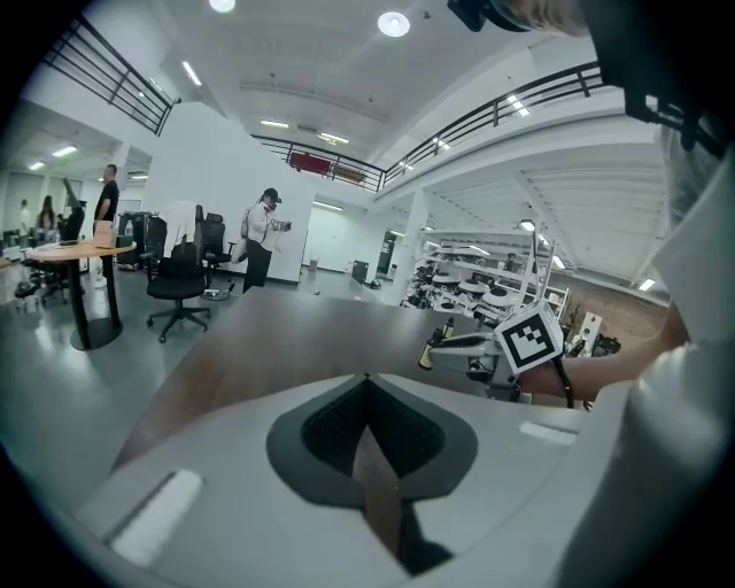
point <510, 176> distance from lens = 1.52 metres
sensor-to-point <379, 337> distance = 0.47 metres
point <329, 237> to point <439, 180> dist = 4.18 metres
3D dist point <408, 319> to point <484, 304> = 1.36 metres
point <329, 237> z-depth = 5.72 metres
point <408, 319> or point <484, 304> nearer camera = point <408, 319>
